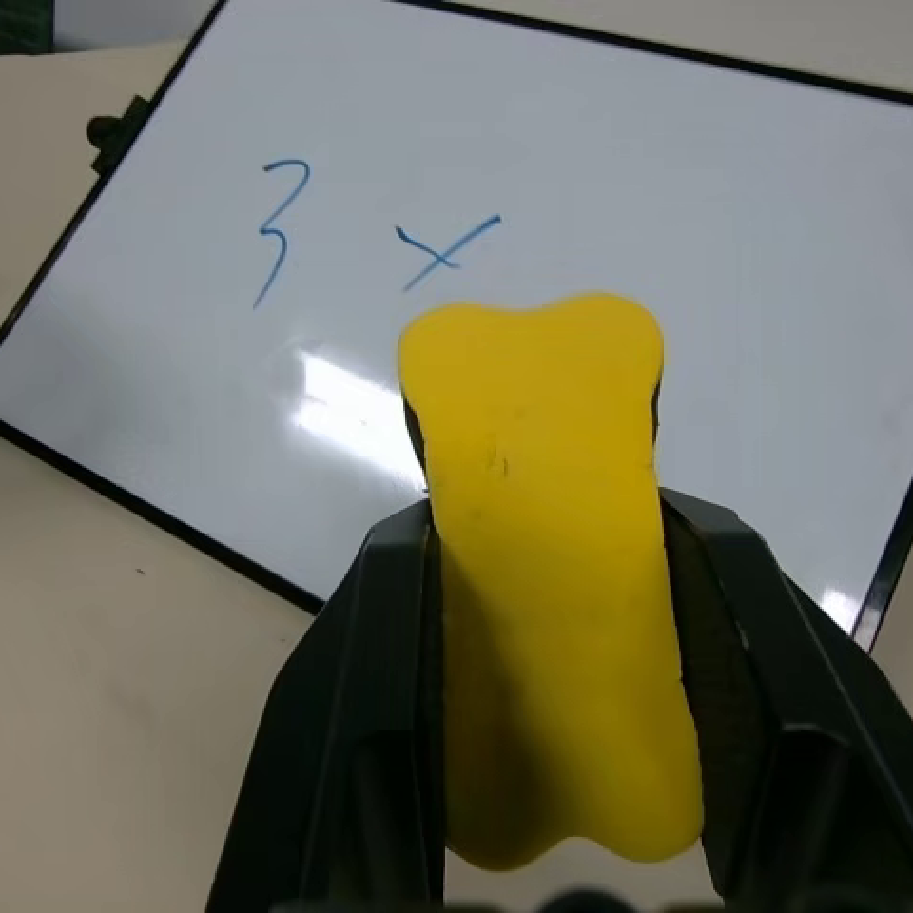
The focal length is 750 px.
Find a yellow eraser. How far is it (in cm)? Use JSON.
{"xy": [539, 419], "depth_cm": 9.2}
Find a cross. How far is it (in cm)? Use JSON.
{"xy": [447, 246], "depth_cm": 23.0}
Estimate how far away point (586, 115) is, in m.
0.235
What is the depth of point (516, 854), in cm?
8.0
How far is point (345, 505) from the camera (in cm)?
21.3
